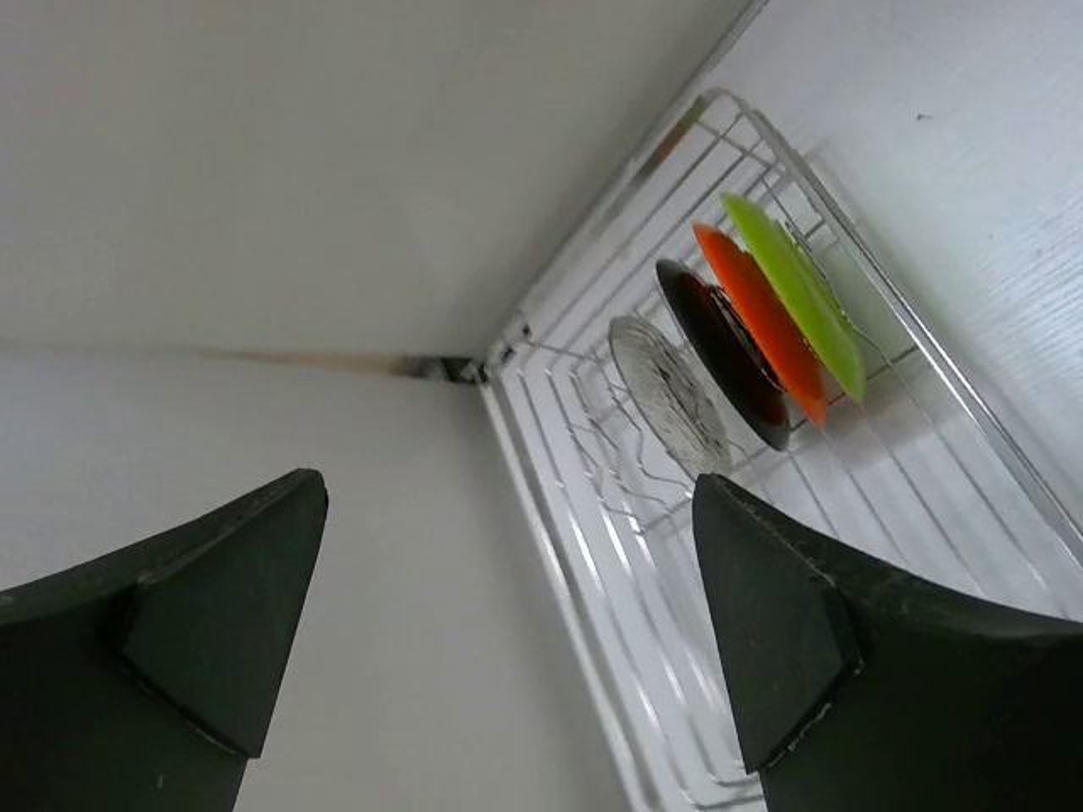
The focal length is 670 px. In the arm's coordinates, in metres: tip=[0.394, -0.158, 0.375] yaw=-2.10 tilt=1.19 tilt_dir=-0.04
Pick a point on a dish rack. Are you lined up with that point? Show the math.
Dish rack: pixel (916, 474)
Spot straight below the gripper: (996, 473)
Offset right in the picture ≈ -0.044 m
Offset up in the picture ≈ -0.002 m
Picture right, in the arm's axes = (cos(yaw), sin(yaw)) = (cos(-2.10), sin(-2.10)) = (-0.505, -0.863)
Picture up, in the arm's axes = (-sin(yaw), cos(yaw)) = (0.863, -0.505)
Move = offset right × picture right + offset up × picture up = -0.044 × (-0.505, -0.863) + (-0.002) × (0.863, -0.505) = (0.020, 0.039) m
Goal = tip + move = (0.394, -0.158) + (0.020, 0.039) = (0.414, -0.119) m
Length of the move = √(0.020² + 0.039²) = 0.044 m
Lined up (within 0.02 m)? 0.044 ≥ 0.02, so no
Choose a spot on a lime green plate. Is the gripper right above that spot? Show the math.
Lime green plate: pixel (784, 263)
Spot straight below the gripper: (996, 473)
Offset right in the picture ≈ -0.056 m
Offset up in the picture ≈ 0.111 m
Picture right, in the arm's axes = (cos(yaw), sin(yaw)) = (cos(-2.10), sin(-2.10)) = (-0.505, -0.863)
Picture up, in the arm's axes = (-sin(yaw), cos(yaw)) = (0.863, -0.505)
Move = offset right × picture right + offset up × picture up = -0.056 × (-0.505, -0.863) + 0.111 × (0.863, -0.505) = (0.124, -0.008) m
Goal = tip + move = (0.394, -0.158) + (0.124, -0.008) = (0.518, -0.166) m
Length of the move = √(0.124² + (-0.008)²) = 0.124 m
Lined up (within 0.02 m)? 0.124 ≥ 0.02, so no
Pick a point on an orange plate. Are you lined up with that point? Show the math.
Orange plate: pixel (757, 305)
Spot straight below the gripper: (996, 473)
Offset right in the picture ≈ -0.070 m
Offset up in the picture ≈ 0.090 m
Picture right, in the arm's axes = (cos(yaw), sin(yaw)) = (cos(-2.10), sin(-2.10)) = (-0.505, -0.863)
Picture up, in the arm's axes = (-sin(yaw), cos(yaw)) = (0.863, -0.505)
Move = offset right × picture right + offset up × picture up = -0.070 × (-0.505, -0.863) + 0.090 × (0.863, -0.505) = (0.113, 0.015) m
Goal = tip + move = (0.394, -0.158) + (0.113, 0.015) = (0.507, -0.143) m
Length of the move = √(0.113² + 0.015²) = 0.114 m
Lined up (within 0.02 m)? 0.114 ≥ 0.02, so no
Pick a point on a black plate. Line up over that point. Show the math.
Black plate: pixel (723, 345)
Spot straight below the gripper: (996, 473)
Offset right in the picture ≈ -0.098 m
Offset up in the picture ≈ 0.073 m
Picture right, in the arm's axes = (cos(yaw), sin(yaw)) = (cos(-2.10), sin(-2.10)) = (-0.505, -0.863)
Picture up, in the arm's axes = (-sin(yaw), cos(yaw)) = (0.863, -0.505)
Move = offset right × picture right + offset up × picture up = -0.098 × (-0.505, -0.863) + 0.073 × (0.863, -0.505) = (0.112, 0.048) m
Goal = tip + move = (0.394, -0.158) + (0.112, 0.048) = (0.506, -0.110) m
Length of the move = √(0.112² + 0.048²) = 0.122 m
Lined up to begin with (within 0.02 m)? 0.122 ≥ 0.02, so no
